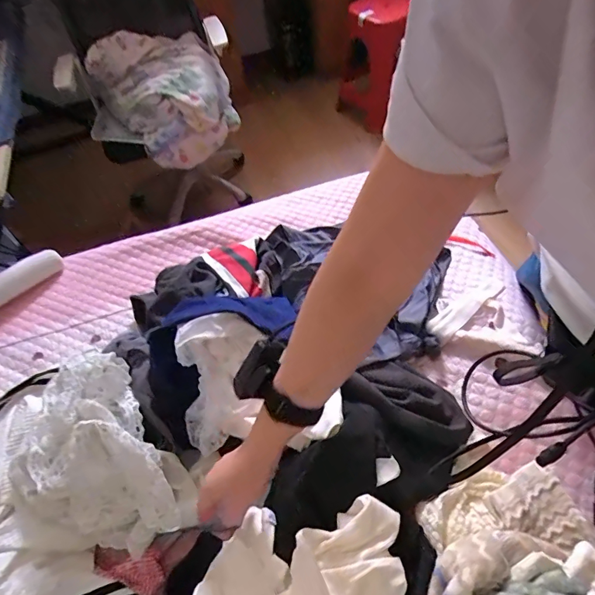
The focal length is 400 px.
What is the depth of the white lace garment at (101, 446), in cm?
53.1
